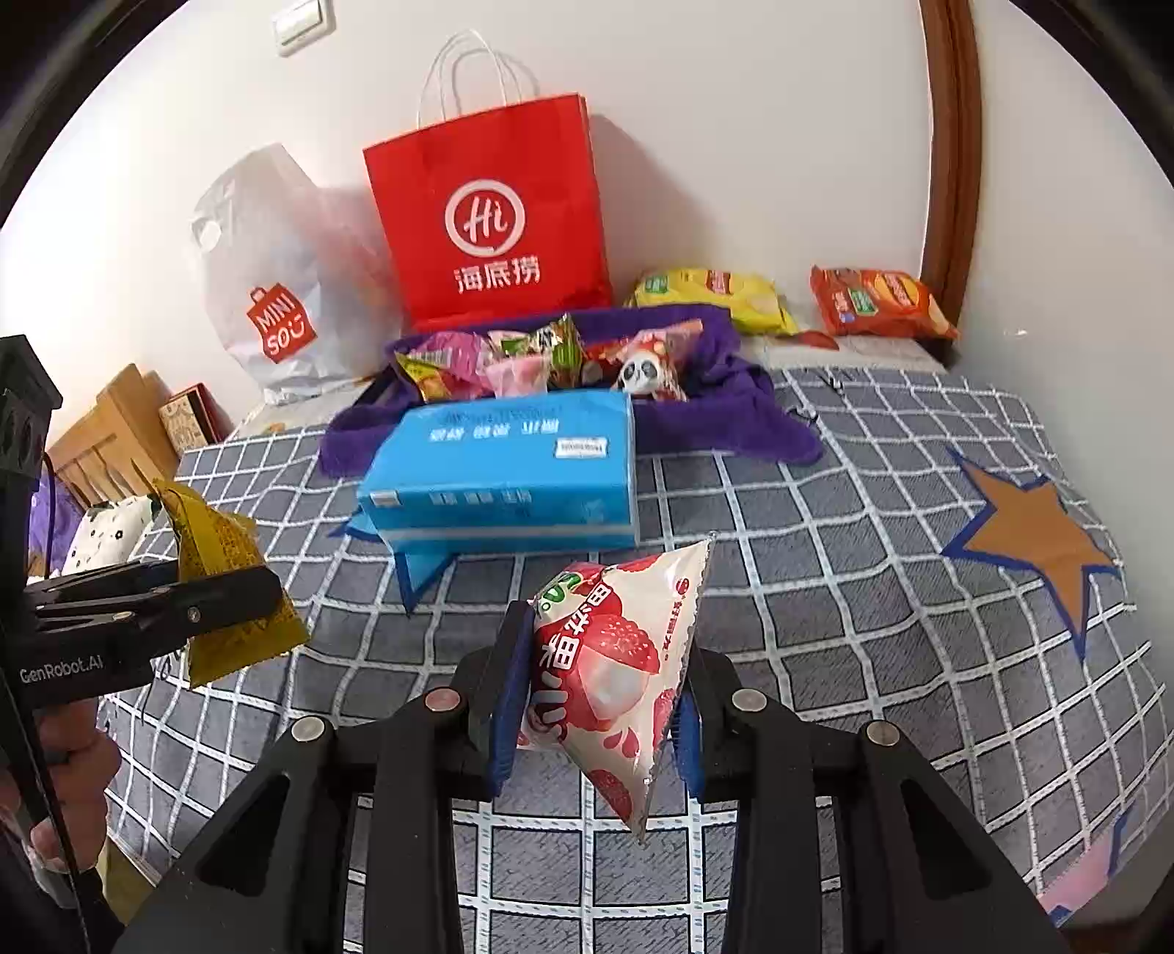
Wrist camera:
Operator: would the red paper bag near (486, 203) travel farther from the camera or closer to it on its way to the blue tissue pack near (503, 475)? Format: JSON
Robot: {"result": "closer"}
Operator: From this view, does the blue tissue pack appear wider than 2 inches? Format: JSON
Robot: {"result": true}
Operator: Does the red paper bag near (486, 203) need to move down or up in the image so that it reaches the blue tissue pack? Format: JSON
Robot: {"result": "down"}
